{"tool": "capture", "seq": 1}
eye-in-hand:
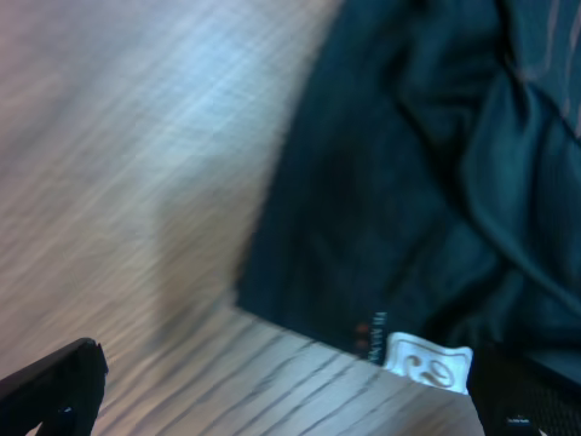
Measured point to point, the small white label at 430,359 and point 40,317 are 6 inches apart.
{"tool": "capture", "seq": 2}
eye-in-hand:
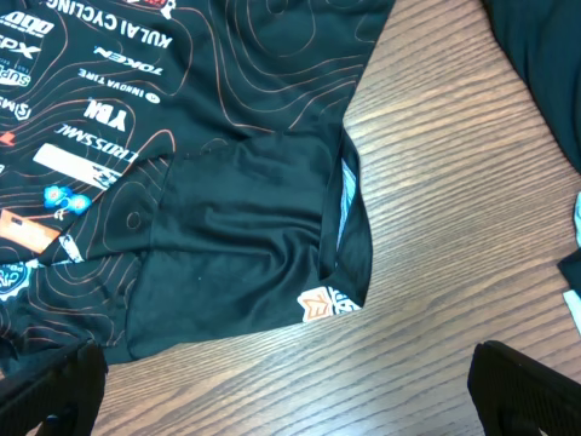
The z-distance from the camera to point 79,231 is 15 inches.
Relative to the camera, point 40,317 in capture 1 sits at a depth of 6 inches.
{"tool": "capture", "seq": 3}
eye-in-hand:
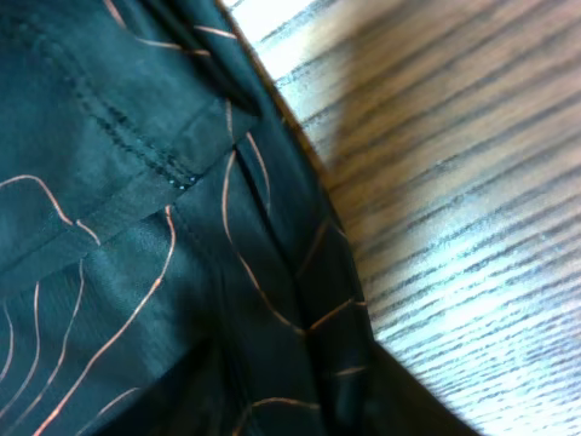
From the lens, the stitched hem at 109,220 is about 3 inches away.
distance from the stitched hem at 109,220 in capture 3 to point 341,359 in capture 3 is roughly 2 inches
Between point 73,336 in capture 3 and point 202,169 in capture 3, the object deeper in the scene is point 73,336 in capture 3.
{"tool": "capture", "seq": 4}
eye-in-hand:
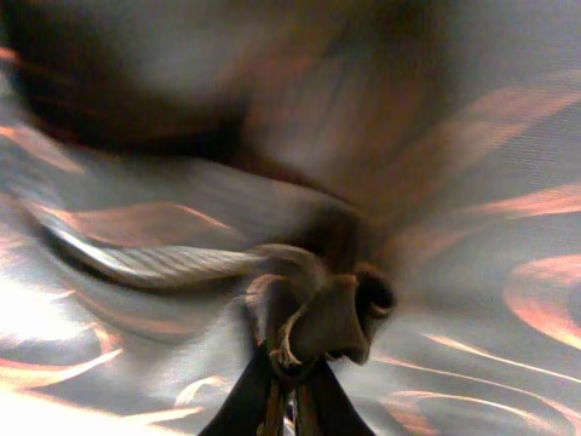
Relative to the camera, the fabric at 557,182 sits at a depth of 3 inches.
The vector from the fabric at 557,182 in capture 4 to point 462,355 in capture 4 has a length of 2 inches.
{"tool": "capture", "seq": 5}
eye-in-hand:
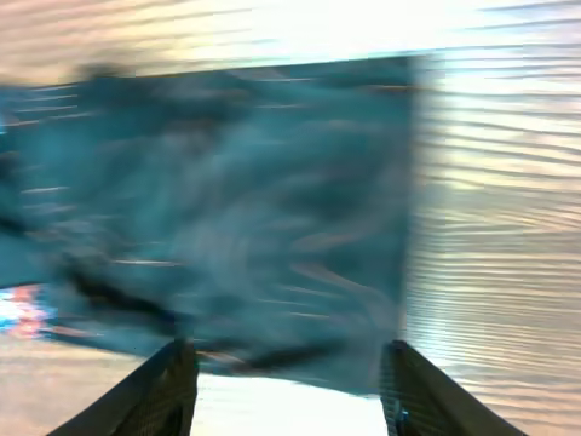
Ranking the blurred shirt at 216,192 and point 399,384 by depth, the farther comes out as the blurred shirt at 216,192.
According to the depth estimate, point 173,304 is 10 inches from the camera.
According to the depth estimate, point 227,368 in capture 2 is 14 inches from the camera.
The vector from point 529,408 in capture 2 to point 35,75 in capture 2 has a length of 19 inches.
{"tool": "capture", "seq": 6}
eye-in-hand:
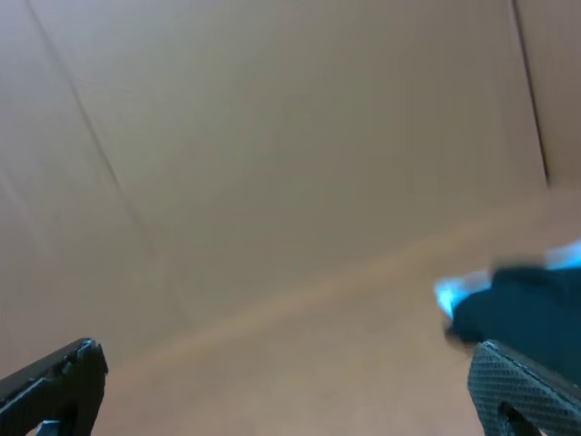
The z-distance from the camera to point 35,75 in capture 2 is 15 inches.
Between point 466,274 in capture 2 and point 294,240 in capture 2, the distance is 6 inches.
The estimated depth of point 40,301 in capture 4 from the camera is 5 inches.
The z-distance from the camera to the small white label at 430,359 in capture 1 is 6 inches.
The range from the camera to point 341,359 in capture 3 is 3 inches.
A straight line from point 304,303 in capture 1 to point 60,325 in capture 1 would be 4 inches long.
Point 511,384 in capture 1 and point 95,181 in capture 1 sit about 5 inches from each other.
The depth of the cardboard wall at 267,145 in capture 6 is 24 inches.
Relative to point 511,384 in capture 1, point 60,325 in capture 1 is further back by 3 inches.
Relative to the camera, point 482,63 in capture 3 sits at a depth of 3 inches.
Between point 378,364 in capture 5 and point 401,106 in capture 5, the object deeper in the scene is point 378,364 in capture 5.
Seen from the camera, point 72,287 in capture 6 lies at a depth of 23 inches.
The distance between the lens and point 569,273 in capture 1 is 6 inches.
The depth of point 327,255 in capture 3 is 3 inches.
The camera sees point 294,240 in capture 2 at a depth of 14 inches.
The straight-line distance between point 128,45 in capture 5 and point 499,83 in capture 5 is 8 inches.
